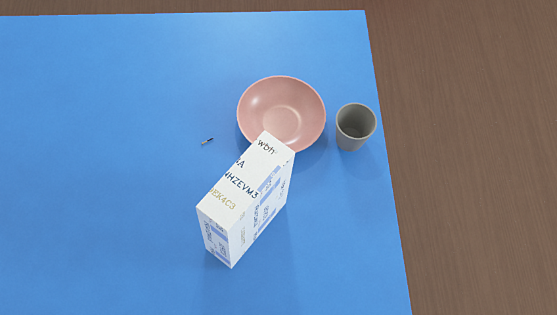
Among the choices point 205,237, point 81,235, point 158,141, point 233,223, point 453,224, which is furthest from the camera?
point 453,224

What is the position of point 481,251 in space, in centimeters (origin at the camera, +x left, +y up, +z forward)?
(-69.5, -32.1, 192.5)

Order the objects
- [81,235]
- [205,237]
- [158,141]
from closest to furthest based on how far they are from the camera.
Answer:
1. [205,237]
2. [81,235]
3. [158,141]

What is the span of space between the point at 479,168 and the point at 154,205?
1.42 meters

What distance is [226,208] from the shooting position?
0.78 m

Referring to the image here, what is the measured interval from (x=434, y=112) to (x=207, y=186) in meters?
1.34

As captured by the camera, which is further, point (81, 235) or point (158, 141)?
point (158, 141)

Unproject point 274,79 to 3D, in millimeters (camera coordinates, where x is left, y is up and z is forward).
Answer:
(8, 151, 1092)

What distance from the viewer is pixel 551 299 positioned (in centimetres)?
186.8

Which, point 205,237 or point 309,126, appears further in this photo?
point 309,126

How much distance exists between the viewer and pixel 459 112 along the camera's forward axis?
2.15m

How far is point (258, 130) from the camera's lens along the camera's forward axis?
107.8cm

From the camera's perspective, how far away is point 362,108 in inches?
40.83

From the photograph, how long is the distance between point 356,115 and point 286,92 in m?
0.15

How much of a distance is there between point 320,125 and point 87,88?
0.46 m

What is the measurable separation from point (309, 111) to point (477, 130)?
1.24 meters

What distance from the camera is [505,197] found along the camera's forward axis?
6.597 ft

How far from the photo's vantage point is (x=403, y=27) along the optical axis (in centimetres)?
229.9

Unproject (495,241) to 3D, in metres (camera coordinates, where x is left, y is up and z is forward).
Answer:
(-0.751, -0.292, 1.941)

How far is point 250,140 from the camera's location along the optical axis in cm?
102.9

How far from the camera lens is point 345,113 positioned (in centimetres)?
104.9

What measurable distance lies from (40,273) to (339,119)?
1.941 feet
